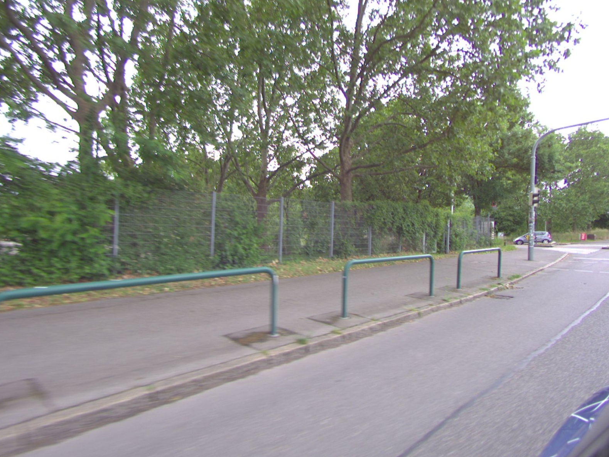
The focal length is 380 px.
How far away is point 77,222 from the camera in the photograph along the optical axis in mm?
7442

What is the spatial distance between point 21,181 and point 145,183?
2430 mm

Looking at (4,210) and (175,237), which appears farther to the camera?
(175,237)

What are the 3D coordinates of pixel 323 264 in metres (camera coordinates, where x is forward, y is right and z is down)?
(11.57, 0.56, 1.03)

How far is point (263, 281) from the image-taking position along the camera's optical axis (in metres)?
8.76

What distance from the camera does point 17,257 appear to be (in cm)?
660

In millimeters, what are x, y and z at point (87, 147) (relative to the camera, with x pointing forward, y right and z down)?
(8627, -5106, -1829)

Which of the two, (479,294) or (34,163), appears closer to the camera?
(34,163)

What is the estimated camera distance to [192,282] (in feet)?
26.8

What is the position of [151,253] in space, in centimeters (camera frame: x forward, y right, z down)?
(869, -357, 55)

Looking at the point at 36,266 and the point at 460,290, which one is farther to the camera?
the point at 460,290

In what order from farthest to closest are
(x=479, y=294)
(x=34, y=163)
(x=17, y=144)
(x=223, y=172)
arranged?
(x=223, y=172)
(x=479, y=294)
(x=34, y=163)
(x=17, y=144)

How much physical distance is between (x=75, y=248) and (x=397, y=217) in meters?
12.3

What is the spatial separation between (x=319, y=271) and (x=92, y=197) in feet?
19.8

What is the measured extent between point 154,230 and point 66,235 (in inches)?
84.8

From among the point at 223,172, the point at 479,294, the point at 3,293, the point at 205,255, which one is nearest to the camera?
the point at 3,293

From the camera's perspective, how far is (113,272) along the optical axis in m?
7.90

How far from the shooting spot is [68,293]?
6.47 meters

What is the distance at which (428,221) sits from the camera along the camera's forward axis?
18517 millimetres

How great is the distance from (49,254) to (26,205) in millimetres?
960

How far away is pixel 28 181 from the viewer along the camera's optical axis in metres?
6.62

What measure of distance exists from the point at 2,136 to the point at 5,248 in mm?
1967

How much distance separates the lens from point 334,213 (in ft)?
46.3
